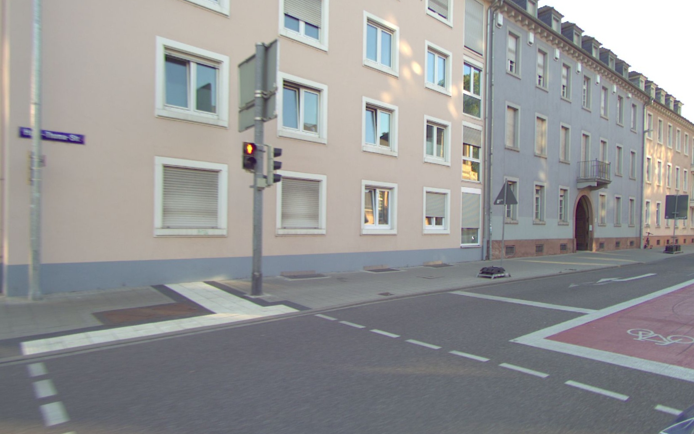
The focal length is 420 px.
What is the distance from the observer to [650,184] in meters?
33.7

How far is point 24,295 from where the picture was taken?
7585mm

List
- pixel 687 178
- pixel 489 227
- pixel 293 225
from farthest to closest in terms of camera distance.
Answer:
pixel 687 178
pixel 489 227
pixel 293 225

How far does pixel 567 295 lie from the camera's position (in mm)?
9636

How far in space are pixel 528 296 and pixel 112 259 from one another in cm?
902

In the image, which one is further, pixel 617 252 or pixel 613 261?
pixel 617 252

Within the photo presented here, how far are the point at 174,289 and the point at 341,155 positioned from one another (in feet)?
21.0

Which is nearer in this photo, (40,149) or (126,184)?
(40,149)

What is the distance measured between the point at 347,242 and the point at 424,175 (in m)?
4.49

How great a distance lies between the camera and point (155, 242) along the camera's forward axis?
9293 millimetres

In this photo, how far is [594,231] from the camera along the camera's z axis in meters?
26.5

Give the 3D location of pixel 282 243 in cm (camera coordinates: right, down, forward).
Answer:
(-182, 71, 1154)

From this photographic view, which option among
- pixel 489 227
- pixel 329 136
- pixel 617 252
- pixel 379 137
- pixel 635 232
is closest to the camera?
pixel 329 136

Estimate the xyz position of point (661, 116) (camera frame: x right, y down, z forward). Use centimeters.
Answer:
(2593, -794, 3513)

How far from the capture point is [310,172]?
12196mm

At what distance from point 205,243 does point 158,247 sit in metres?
1.10

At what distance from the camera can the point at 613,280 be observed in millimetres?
12471

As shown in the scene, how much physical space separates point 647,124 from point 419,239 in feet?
90.2

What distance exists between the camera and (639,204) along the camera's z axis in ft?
104

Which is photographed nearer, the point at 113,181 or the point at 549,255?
the point at 113,181

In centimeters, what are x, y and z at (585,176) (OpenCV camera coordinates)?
(1387, -224, 2463)

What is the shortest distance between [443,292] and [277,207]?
4917 mm

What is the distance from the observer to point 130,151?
8.97m
